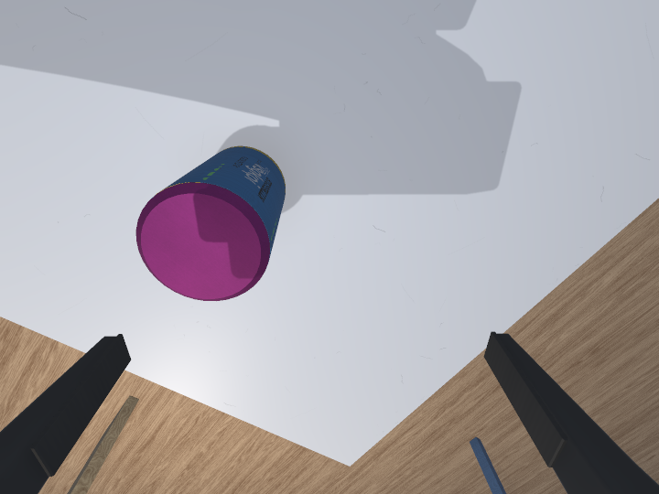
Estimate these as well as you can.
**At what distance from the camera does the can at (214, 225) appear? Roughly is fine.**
16 cm

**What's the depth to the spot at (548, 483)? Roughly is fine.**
201 cm

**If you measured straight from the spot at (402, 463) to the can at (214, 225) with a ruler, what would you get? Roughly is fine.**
214 cm

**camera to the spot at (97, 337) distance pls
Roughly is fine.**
33 cm

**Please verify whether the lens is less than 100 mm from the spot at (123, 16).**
no

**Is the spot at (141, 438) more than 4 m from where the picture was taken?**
no

